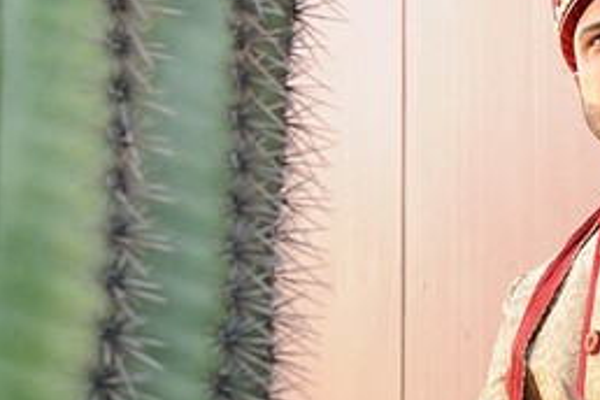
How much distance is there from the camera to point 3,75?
3.45ft

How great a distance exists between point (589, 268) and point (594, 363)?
0.15 m

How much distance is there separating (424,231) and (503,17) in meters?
0.45

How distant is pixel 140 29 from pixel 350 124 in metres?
2.41

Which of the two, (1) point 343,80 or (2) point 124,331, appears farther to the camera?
(1) point 343,80

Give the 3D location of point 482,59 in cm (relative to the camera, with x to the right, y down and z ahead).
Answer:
(33, -26, 303)

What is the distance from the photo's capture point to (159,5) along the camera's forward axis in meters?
1.13

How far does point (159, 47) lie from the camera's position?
1.11 m

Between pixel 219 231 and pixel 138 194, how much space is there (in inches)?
2.8

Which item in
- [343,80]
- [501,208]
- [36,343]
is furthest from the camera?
[343,80]

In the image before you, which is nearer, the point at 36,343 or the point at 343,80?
the point at 36,343

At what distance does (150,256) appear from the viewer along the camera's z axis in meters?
1.07

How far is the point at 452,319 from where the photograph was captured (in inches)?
118

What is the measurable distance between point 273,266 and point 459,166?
6.40ft

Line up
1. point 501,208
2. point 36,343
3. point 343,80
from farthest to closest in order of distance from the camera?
point 343,80 > point 501,208 > point 36,343

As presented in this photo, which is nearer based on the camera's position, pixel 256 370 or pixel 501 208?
pixel 256 370

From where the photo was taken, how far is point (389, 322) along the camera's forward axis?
3256 millimetres

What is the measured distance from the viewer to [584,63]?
1833mm

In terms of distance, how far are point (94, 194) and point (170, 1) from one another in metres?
0.17

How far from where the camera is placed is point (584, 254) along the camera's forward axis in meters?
1.90

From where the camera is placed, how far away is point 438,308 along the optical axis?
121 inches

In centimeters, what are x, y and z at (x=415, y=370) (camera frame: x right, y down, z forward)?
(22, 32, 312)

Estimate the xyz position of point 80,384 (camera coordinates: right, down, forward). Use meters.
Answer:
(-0.13, 0.11, 1.01)
